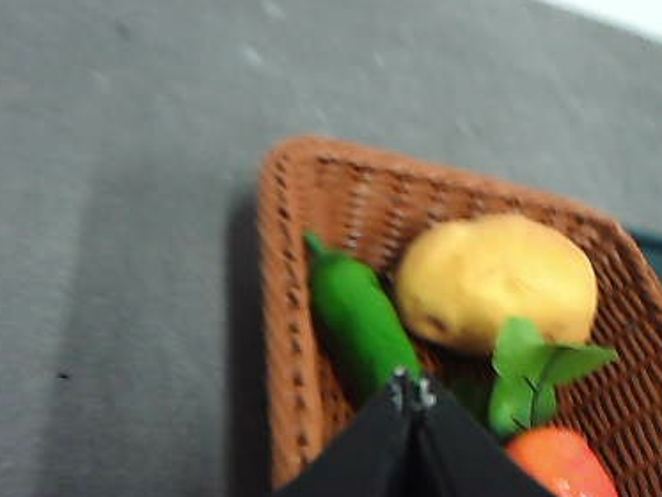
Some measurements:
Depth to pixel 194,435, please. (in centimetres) 30.3 centimetres
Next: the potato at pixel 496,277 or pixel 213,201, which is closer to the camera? The potato at pixel 496,277
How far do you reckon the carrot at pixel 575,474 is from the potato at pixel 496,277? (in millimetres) 82 millimetres
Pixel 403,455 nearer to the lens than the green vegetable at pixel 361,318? Yep
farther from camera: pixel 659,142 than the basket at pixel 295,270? Yep
